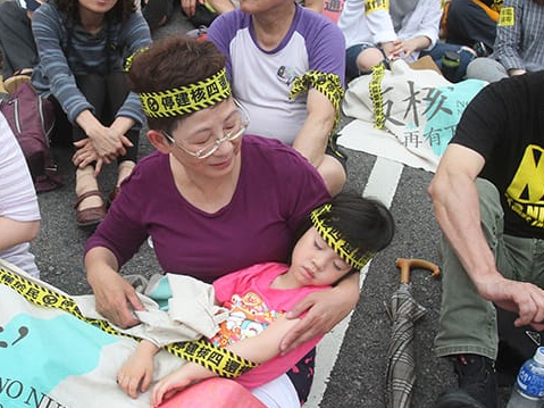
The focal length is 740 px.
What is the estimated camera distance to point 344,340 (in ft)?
11.2

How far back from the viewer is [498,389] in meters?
3.04

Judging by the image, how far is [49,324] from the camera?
2.50 meters

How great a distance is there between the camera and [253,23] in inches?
157

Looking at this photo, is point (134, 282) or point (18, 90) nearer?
point (134, 282)

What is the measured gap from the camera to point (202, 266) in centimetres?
270

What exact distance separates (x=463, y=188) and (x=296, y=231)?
705 mm

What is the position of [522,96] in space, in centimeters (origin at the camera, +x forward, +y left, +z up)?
(310, -99, 43)

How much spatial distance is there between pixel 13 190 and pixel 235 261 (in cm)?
92

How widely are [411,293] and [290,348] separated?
136cm

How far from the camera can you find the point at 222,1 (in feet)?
17.8

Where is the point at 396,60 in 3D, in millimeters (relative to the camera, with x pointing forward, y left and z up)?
(5484, -892, 1038)

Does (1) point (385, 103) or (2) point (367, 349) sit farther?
(1) point (385, 103)

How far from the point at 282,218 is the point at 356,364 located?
3.11 ft

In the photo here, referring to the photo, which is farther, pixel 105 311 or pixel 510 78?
pixel 510 78

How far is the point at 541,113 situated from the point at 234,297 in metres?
1.46

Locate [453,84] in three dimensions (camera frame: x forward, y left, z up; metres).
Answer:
(5.39, -1.27, 0.84)

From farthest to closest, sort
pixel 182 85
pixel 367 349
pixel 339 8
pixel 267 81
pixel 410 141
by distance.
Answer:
pixel 339 8, pixel 410 141, pixel 267 81, pixel 367 349, pixel 182 85

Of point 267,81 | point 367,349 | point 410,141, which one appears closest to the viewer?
point 367,349

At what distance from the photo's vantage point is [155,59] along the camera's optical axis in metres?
2.42

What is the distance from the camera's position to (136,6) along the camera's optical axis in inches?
177

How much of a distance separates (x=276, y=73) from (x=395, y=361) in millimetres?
1661

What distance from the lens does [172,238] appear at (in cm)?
269
